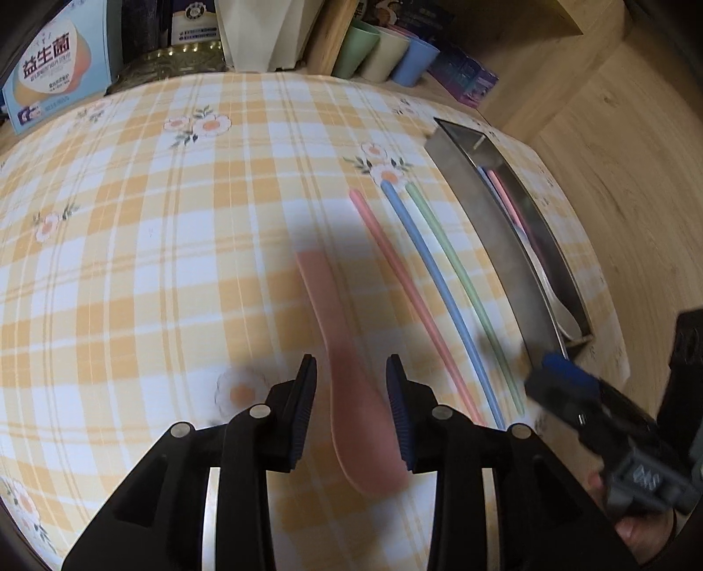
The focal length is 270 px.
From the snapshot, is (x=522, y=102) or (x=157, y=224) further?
(x=522, y=102)

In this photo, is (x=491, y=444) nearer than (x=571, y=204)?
Yes

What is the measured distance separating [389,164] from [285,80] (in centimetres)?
18.5

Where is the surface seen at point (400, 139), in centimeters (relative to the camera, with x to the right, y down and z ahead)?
(5.7, -17.0, 26.3)

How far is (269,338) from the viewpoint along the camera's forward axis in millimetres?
142

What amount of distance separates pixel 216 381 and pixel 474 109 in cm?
71.4

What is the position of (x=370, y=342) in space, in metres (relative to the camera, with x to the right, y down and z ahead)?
(0.013, 0.031, 0.160)

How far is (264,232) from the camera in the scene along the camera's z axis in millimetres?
166

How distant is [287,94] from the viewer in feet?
0.79

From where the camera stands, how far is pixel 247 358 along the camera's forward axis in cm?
13.4

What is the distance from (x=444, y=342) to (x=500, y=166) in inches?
9.39

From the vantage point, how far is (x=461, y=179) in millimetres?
234

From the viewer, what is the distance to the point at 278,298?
0.15 metres

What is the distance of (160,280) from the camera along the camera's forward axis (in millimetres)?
132

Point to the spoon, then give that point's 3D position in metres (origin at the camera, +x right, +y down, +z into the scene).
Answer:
[352,387], at (0.002, 0.054, 0.146)

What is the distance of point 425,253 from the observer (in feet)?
0.66

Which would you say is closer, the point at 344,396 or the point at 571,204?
the point at 344,396

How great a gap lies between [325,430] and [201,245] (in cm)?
13.1
